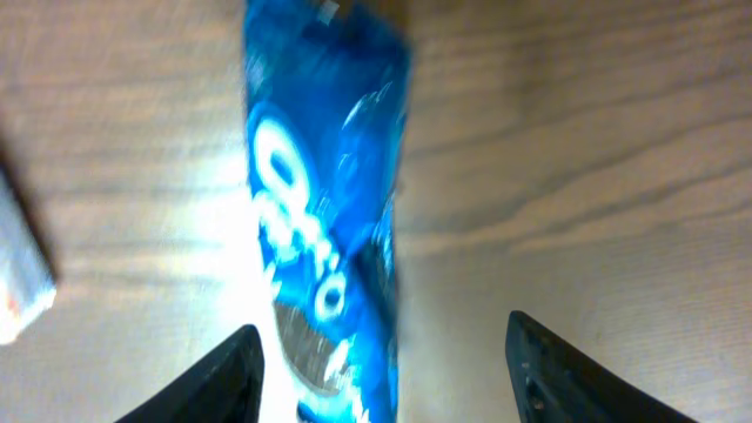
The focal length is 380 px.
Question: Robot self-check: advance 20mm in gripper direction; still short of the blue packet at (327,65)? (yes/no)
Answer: Yes

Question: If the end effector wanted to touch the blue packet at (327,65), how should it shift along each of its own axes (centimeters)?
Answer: 1.3 left, 6.3 up, 4.5 forward

